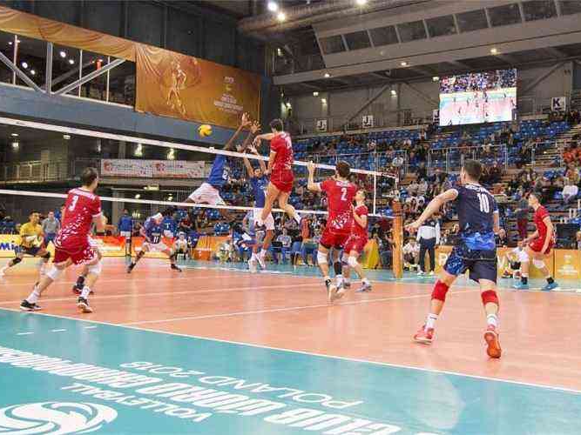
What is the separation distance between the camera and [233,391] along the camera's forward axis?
3.66 metres

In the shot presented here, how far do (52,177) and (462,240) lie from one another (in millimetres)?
34404

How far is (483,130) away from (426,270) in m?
14.5

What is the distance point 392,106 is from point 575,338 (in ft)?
103

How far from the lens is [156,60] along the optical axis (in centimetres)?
3151

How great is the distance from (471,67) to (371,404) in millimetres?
31991

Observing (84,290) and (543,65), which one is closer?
(84,290)

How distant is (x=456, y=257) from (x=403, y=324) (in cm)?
152

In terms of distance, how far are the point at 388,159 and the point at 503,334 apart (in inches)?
1021

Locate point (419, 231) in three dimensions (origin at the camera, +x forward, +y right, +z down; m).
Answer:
(18.40, 3.71, 0.41)

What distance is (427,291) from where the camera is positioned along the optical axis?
11.9 meters

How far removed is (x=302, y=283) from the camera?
13.2m

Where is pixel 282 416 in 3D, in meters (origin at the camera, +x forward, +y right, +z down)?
(3.17, -0.04, 0.99)

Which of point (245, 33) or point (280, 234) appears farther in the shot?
point (245, 33)

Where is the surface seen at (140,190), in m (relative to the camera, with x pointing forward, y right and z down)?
(36.29, -8.59, -1.52)

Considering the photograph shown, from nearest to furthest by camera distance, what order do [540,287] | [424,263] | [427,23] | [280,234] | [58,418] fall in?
[58,418], [540,287], [424,263], [280,234], [427,23]

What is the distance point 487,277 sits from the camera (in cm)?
549

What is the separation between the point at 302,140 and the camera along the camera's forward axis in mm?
38337

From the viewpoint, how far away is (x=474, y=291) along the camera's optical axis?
12029 millimetres

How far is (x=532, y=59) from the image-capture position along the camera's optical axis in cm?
3161

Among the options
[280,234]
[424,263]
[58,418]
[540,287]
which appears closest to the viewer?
[58,418]

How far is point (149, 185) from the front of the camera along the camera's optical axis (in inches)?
1361

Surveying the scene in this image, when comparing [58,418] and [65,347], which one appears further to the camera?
[65,347]
